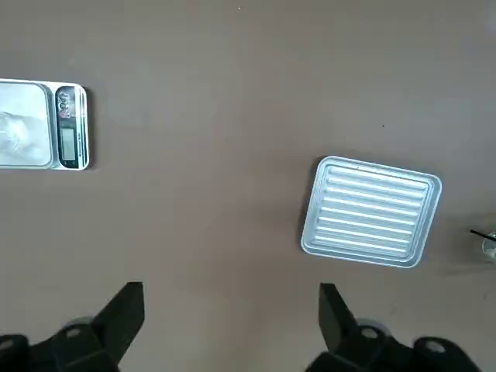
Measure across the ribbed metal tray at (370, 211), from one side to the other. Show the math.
Physical size ≈ 19.9 cm
Opposite edges: (362, 261), (381, 165)
Size in pixels = √((381 − 362)² + (261 − 165)²) = 98 px
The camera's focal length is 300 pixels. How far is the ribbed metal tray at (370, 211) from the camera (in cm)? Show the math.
Distance from the camera = focal length × physical size ÷ size in pixels = 300 × 19.9 ÷ 98 = 60.9 cm
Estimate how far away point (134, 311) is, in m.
0.130
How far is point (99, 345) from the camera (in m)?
0.089
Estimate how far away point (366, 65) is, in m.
0.545
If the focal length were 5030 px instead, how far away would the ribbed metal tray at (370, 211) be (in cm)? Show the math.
Distance from the camera = focal length × physical size ÷ size in pixels = 5030 × 19.9 ÷ 98 = 1021.4 cm
